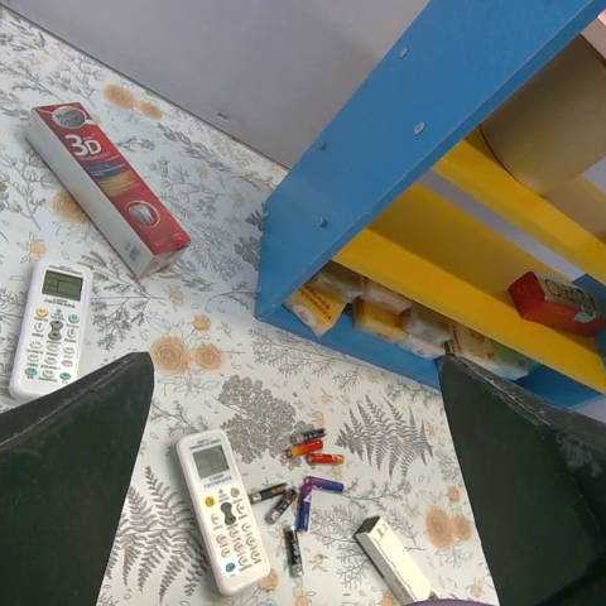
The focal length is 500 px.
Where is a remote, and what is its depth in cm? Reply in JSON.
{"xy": [234, 546], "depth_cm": 40.2}
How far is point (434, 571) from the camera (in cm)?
53.6
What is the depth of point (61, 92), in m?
0.567
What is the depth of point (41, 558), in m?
0.087
